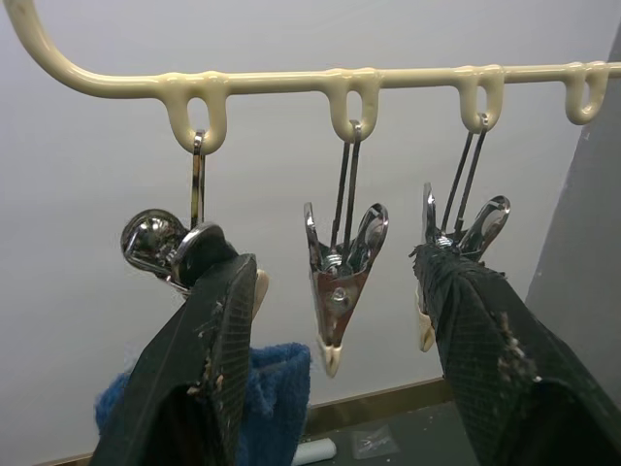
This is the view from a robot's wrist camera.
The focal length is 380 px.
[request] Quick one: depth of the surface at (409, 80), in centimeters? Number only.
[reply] 13.8
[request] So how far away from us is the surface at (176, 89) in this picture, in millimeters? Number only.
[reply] 126
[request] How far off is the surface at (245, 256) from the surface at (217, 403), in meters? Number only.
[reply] 0.039
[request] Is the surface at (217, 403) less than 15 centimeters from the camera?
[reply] Yes.
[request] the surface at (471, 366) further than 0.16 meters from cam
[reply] No.
